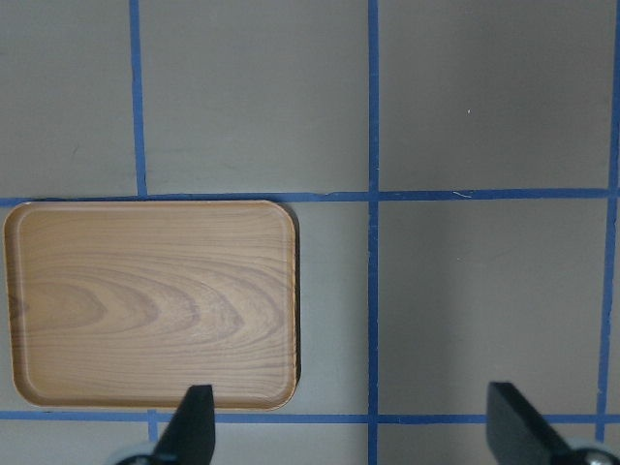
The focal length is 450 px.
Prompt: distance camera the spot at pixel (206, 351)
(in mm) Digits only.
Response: 487

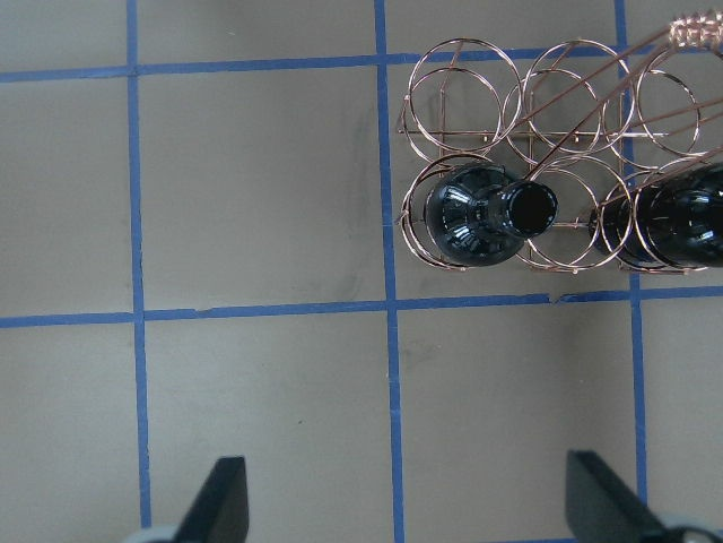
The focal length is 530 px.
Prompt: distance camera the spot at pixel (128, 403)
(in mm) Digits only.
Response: 508

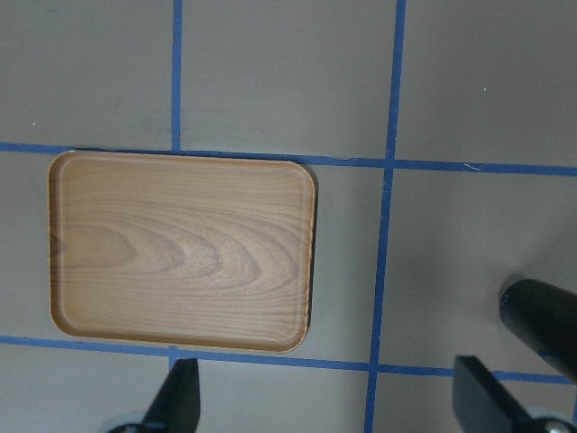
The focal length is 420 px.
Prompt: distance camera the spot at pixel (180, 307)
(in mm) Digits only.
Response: 503

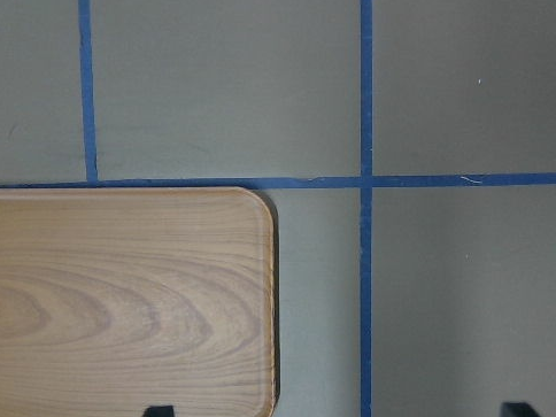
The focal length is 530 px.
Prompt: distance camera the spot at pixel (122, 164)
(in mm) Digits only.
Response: 481

